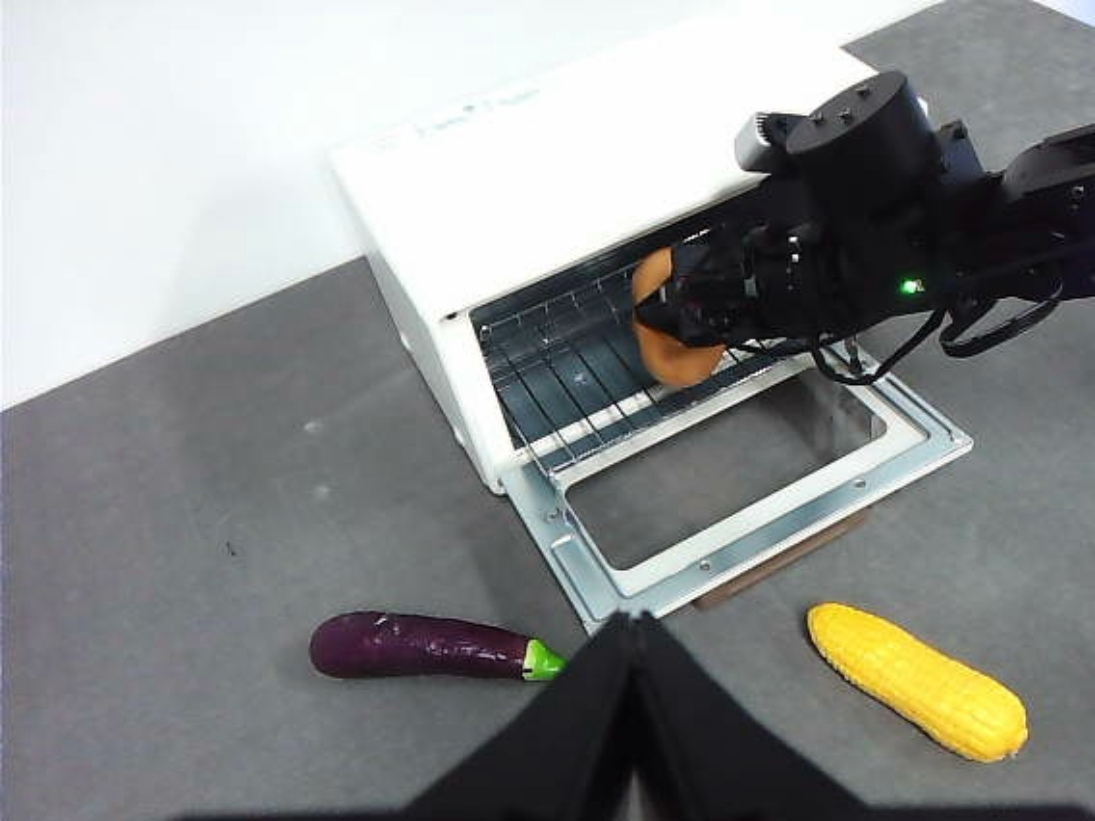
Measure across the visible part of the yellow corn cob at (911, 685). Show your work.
Actual size ≈ 4.0 cm
Edges: (898, 709), (932, 649)
Apparent size = sqrt((932 - 898)^2 + (709 - 649)^2) = 69 px
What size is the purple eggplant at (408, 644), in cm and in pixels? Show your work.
Actual size ≈ 15.3 cm
Edges: (311, 644), (546, 646)
Apparent size = sqrt((546 - 311)^2 + (646 - 644)^2) = 235 px
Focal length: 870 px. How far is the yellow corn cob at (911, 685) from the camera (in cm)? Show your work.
Depth = focal length * actual size / apparent size = 870 * 4.0 / 69 = 50.4 cm
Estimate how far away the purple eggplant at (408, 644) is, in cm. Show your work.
Depth = focal length * actual size / apparent size = 870 * 15.3 / 235 = 56.6 cm
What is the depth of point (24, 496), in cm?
72.1
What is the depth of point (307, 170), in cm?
79.4
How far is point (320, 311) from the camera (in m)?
0.829
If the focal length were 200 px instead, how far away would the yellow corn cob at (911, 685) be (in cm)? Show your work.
Depth = focal length * actual size / apparent size = 200 * 4.0 / 69 = 11.6 cm
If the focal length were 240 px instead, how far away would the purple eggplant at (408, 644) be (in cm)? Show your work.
Depth = focal length * actual size / apparent size = 240 * 15.3 / 235 = 15.6 cm
